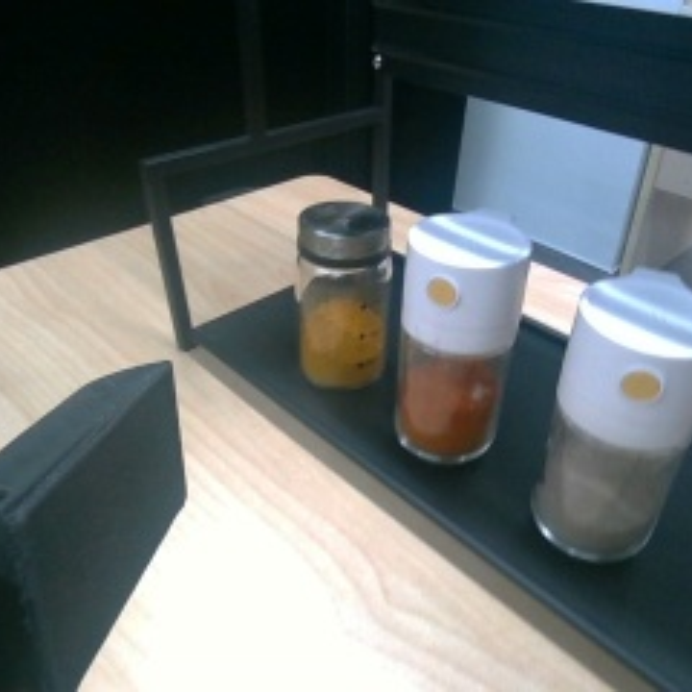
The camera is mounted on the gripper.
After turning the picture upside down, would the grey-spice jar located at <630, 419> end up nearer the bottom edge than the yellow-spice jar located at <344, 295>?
no
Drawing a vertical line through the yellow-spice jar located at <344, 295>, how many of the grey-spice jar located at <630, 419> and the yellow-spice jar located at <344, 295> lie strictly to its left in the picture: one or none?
none
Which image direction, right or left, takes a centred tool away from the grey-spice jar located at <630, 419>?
left
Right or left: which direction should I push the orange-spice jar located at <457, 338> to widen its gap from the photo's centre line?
right
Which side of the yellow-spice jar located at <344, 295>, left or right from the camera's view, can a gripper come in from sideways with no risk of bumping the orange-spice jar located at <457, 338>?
left
